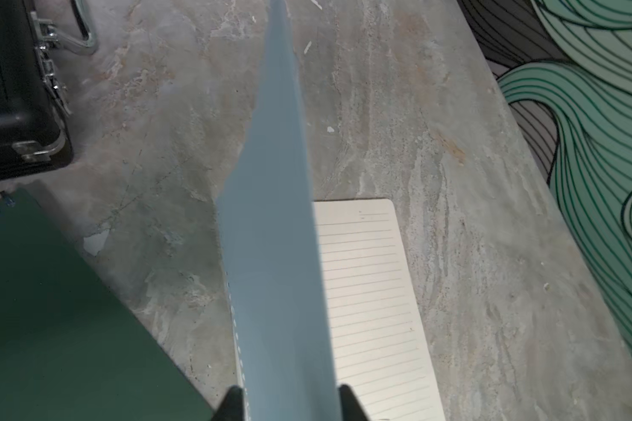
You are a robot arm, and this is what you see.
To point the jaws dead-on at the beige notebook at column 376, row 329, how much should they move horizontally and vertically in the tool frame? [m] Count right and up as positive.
(0.083, -0.110)
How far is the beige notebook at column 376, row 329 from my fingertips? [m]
0.196
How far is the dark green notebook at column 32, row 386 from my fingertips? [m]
0.191
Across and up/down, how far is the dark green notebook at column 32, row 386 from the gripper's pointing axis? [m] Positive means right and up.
(-0.164, -0.078)
